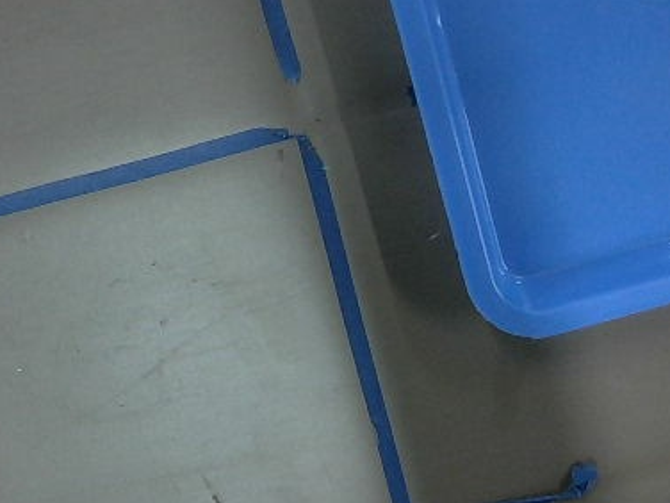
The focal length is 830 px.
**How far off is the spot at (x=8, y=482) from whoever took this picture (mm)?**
463 mm

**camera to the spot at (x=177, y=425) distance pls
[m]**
0.459 m

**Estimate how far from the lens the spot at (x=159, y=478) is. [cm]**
46.6 cm

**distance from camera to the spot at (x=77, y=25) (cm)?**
41.1 cm

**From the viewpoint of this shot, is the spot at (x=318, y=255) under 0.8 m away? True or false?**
true

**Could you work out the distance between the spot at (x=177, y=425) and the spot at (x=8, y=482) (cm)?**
10.4 cm

